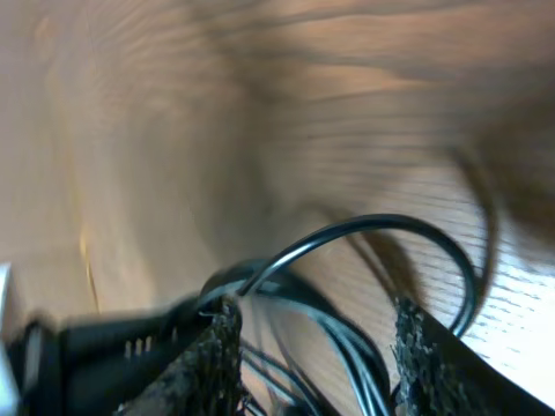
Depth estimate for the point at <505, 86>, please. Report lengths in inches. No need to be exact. Depth: 4 inches.
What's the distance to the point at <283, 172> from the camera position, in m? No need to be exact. The camera is 0.19 metres from the point at <283, 172>.
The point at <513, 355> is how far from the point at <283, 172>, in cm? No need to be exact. 12 centimetres
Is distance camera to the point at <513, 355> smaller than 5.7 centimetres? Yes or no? No
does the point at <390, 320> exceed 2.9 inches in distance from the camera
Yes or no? Yes
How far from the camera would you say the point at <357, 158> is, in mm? The depth is 149 millimetres.
